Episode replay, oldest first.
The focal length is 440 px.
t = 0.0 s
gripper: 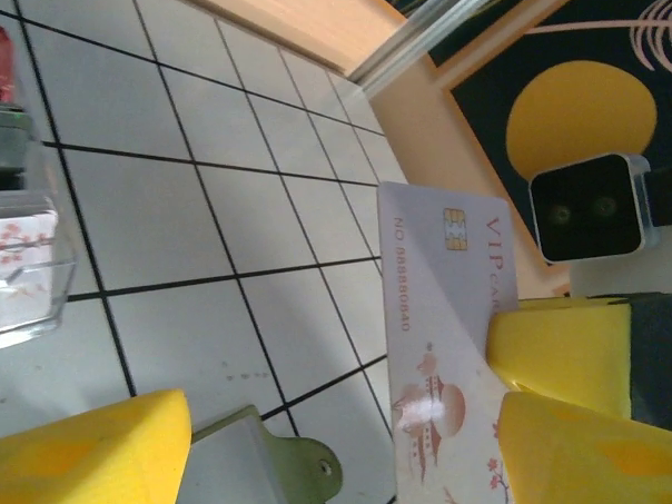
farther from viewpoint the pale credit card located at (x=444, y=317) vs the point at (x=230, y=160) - The point at (x=230, y=160)
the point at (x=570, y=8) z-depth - 593 mm
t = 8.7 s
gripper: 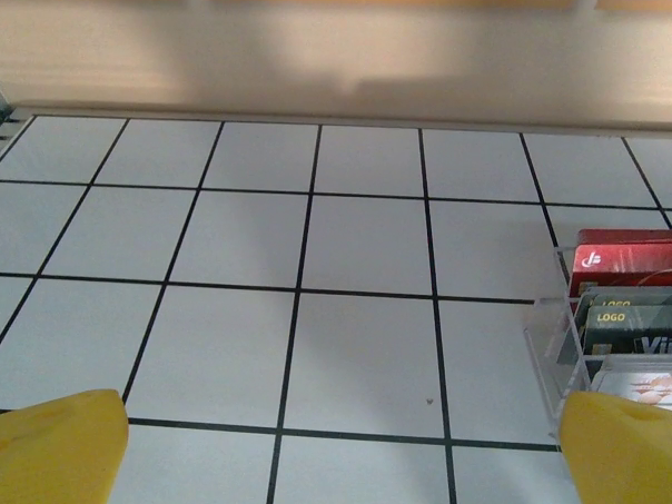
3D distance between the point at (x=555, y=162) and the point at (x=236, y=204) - 295 mm
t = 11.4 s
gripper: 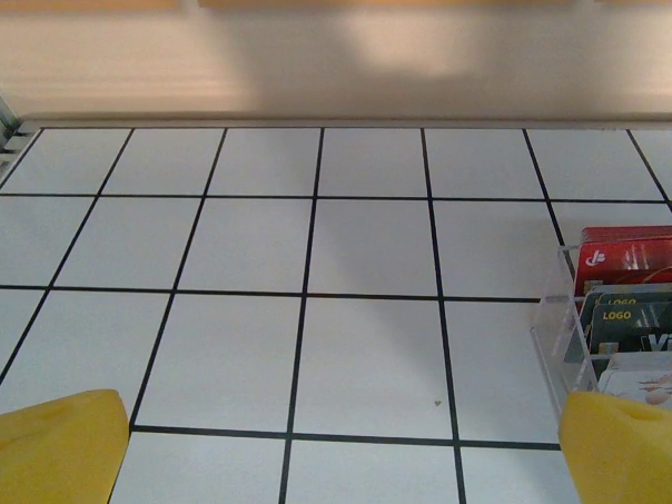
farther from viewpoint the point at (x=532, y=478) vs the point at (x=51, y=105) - The point at (x=51, y=105)
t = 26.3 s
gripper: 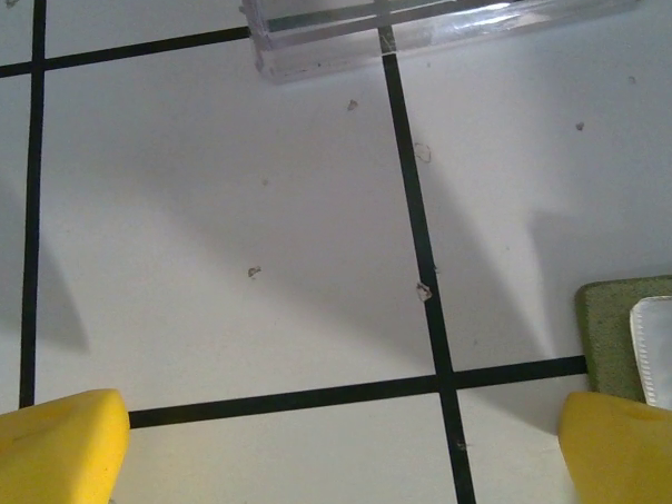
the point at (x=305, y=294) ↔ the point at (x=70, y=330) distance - 59 mm
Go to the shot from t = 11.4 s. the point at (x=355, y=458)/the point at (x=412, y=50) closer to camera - The point at (x=355, y=458)
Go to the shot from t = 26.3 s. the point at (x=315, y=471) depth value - 97 mm
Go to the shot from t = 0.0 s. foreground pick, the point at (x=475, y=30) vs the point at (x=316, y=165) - The point at (x=316, y=165)
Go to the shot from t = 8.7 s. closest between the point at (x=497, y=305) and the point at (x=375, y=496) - The point at (x=375, y=496)
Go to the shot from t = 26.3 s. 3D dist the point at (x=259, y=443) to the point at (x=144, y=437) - 27 mm
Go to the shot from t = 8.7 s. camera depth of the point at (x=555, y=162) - 408 mm
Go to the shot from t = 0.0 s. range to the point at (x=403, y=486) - 101 mm
